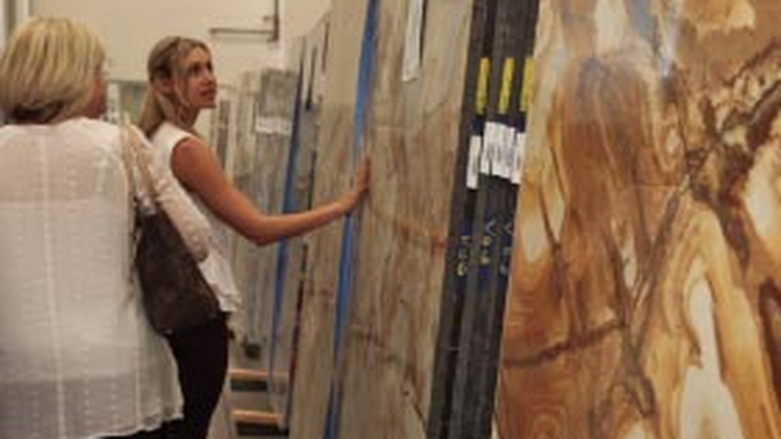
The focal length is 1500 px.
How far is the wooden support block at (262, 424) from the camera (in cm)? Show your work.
Endpoints: (233, 422), (282, 422)
True span ≈ 22.9 cm
Apparent span = 282 − 233 = 49 px
Depth = focal length × true span / apparent span = 1500 × 22.9 / 49 = 701.0 cm
